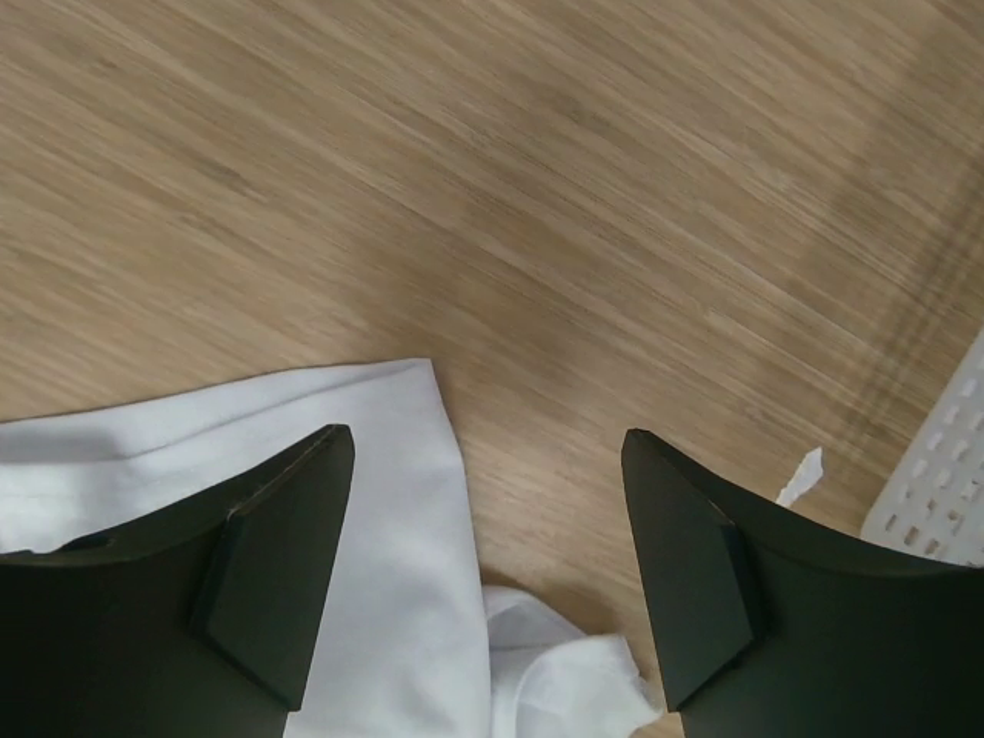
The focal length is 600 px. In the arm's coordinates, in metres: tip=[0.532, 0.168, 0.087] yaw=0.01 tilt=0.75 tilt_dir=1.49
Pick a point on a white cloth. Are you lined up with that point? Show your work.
White cloth: at (405, 661)
Where the gripper would land if it went straight down: (472, 397)
Error right in the picture: about -0.025 m
Error up in the picture: about -0.099 m
Picture right, in the arm's axes = (cos(yaw), sin(yaw)) = (cos(0.01), sin(0.01)) = (1.000, 0.010)
Picture up, in the arm's axes = (-sin(yaw), cos(yaw)) = (-0.010, 1.000)
Move = error right * picture right + error up * picture up = -0.025 * (1.000, 0.010) + (-0.099) * (-0.010, 1.000) = (-0.024, -0.099) m
Goal = tip + move = (0.532, 0.168) + (-0.024, -0.099) = (0.508, 0.069) m
Length of the move = sqrt((-0.024)^2 + (-0.099)^2) = 0.102 m
Lined up (within 0.02 m)? 0.102 >= 0.02, so no
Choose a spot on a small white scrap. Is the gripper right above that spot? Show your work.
Small white scrap: at (807, 475)
Where the gripper would land if it went straight down: (472, 397)
Error right in the picture: about 0.126 m
Error up in the picture: about -0.030 m
Picture right, in the arm's axes = (cos(yaw), sin(yaw)) = (cos(0.01), sin(0.01)) = (1.000, 0.010)
Picture up, in the arm's axes = (-sin(yaw), cos(yaw)) = (-0.010, 1.000)
Move = error right * picture right + error up * picture up = 0.126 * (1.000, 0.010) + (-0.030) * (-0.010, 1.000) = (0.126, -0.029) m
Goal = tip + move = (0.532, 0.168) + (0.126, -0.029) = (0.658, 0.139) m
Length of the move = sqrt(0.126^2 + (-0.029)^2) = 0.129 m
Lined up (within 0.02 m)? 0.129 >= 0.02, so no
